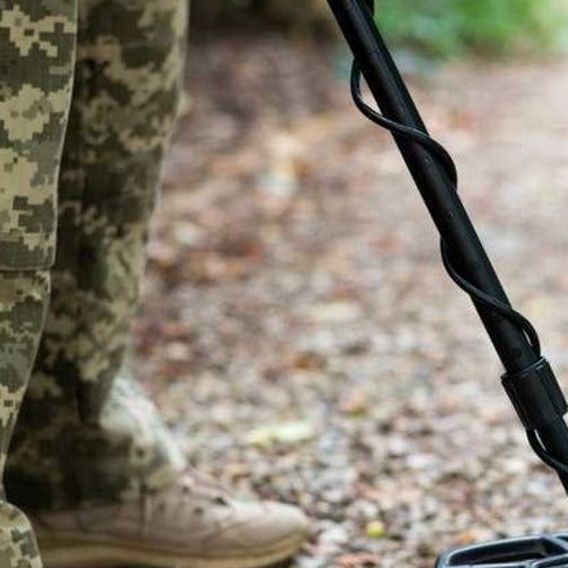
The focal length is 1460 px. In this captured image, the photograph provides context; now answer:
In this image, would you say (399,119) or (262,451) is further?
(262,451)

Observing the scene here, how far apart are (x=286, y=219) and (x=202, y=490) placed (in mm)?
2452

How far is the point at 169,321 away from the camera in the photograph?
367 centimetres

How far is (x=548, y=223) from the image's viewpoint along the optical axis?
14.5ft

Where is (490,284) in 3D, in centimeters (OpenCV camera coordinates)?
(22, 0, 157)

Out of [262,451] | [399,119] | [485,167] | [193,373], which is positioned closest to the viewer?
[399,119]

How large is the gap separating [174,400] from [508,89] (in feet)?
12.5

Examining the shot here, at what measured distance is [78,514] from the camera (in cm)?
215

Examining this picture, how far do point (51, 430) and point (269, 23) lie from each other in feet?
18.6

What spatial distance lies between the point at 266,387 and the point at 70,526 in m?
1.08

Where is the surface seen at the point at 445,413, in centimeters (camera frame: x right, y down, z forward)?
(33, 26, 297)

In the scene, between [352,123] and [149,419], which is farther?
[352,123]

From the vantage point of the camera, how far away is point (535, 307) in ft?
12.0

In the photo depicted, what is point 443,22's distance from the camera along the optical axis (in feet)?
24.0

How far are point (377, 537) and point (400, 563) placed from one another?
0.11 meters

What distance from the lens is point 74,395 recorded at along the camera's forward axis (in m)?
2.11

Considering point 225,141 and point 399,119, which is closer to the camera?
point 399,119

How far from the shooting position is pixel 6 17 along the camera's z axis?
164 cm

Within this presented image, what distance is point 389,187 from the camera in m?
4.94

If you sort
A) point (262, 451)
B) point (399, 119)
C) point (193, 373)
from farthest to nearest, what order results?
point (193, 373) → point (262, 451) → point (399, 119)

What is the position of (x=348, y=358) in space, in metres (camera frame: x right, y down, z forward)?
(0.15, 0.17, 3.36)

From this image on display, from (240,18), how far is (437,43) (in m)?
1.14

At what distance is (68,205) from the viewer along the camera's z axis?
2.05m
